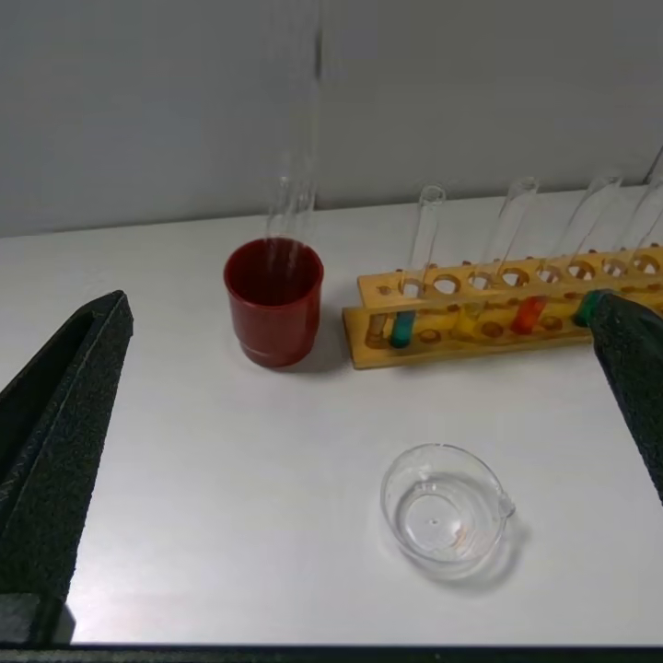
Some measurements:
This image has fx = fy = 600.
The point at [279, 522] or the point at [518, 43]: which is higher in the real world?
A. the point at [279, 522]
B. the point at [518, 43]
B. the point at [518, 43]
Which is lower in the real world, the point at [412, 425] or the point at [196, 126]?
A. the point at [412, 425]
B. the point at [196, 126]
A. the point at [412, 425]
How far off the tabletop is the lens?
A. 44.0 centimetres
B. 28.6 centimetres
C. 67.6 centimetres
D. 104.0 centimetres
A. 44.0 centimetres
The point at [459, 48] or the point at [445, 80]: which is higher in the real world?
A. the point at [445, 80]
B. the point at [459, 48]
B. the point at [459, 48]
